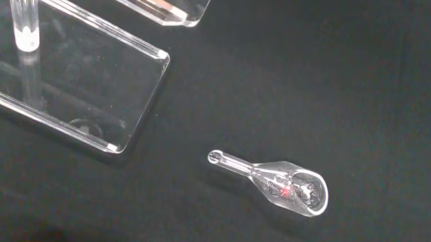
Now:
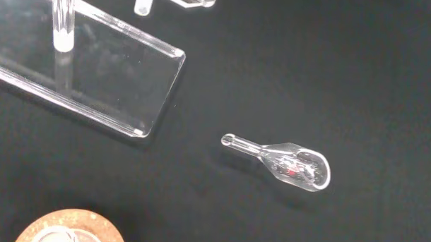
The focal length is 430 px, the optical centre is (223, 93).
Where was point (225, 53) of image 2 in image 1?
[216, 55]
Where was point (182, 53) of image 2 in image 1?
[166, 54]
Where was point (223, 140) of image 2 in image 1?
[210, 157]
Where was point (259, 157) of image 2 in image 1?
[250, 177]
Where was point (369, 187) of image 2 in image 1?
[369, 208]
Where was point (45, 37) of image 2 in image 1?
[5, 33]
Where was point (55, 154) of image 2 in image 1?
[14, 173]
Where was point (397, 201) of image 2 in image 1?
[398, 224]
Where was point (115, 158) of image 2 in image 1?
[84, 178]
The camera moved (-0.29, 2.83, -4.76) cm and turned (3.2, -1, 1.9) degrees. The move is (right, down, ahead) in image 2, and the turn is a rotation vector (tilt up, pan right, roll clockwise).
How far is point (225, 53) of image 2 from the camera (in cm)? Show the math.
Match in image 1: (216, 55)
Lens distortion: small
Without the rotation = (216, 55) rotated by (-3.2, 1, -1.9) degrees = (223, 79)
Parallax in y = 79 - 53 = 26 px
Pixels from centre = 79 - 93 = -14 px
Depth = (focal length * move down - pixels from centre * move ahead) / parallax = (430 * 2.83 - (-14) * (-4.76)) / 26 = (1216.9 - 66.64) / 26 = 1150.26 / 26 = 44.2 cm
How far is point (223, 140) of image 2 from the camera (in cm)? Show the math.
Match in image 1: (210, 157)
Lens distortion: small
Without the rotation = (210, 157) rotated by (-3.2, 1, -1.9) degrees = (220, 182)
Parallax in y = 182 - 140 = 42 px
Pixels from centre = 182 - 93 = 89 px
Depth = (focal length * move down - pixels from centre * move ahead) / parallax = (430 * 2.83 - 89 * (-4.76)) / 42 = (1216.9 - (-423.64)) / 42 = 1640.54 / 42 = 39.1 cm
